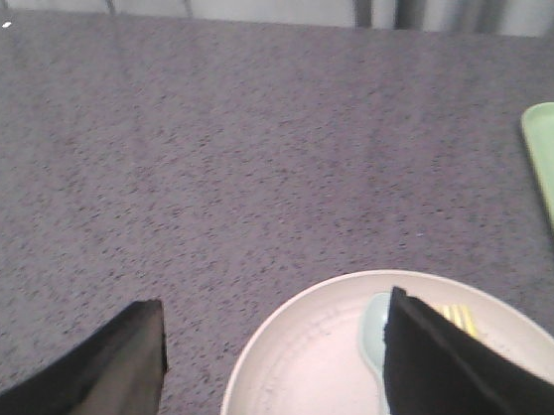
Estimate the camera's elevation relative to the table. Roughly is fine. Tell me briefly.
The lens's height over the table is 11 in.
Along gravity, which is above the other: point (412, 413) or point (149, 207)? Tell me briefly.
The one that's higher is point (412, 413).
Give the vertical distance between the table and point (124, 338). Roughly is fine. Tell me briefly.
Relative to the table, the height of point (124, 338) is 8 in.
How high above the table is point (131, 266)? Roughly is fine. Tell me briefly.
Point (131, 266) is 0 in above the table.
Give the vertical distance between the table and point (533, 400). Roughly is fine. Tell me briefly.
Measured up from the table, point (533, 400) is at 8 in.
